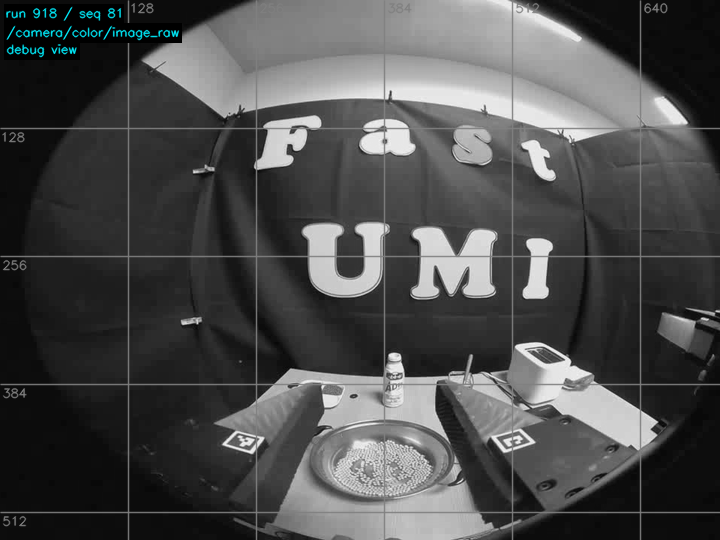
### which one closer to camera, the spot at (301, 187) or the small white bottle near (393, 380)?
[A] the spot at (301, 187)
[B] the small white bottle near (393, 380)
[B] the small white bottle near (393, 380)

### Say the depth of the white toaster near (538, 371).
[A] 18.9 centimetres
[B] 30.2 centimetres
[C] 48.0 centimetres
[C] 48.0 centimetres

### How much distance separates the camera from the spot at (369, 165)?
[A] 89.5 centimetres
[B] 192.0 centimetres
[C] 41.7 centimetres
[A] 89.5 centimetres

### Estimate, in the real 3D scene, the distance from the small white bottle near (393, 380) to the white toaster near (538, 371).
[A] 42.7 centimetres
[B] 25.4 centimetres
[A] 42.7 centimetres

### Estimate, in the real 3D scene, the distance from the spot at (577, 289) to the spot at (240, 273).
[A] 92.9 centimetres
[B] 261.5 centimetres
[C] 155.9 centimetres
[C] 155.9 centimetres

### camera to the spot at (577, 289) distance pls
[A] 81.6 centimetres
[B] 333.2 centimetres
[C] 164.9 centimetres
[A] 81.6 centimetres

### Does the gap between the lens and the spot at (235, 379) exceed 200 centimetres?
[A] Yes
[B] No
[B] No

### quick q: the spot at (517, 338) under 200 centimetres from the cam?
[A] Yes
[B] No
[A] Yes

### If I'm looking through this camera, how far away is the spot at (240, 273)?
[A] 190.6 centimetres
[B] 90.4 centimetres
[B] 90.4 centimetres

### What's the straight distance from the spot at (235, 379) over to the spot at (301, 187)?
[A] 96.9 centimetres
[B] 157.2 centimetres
[A] 96.9 centimetres

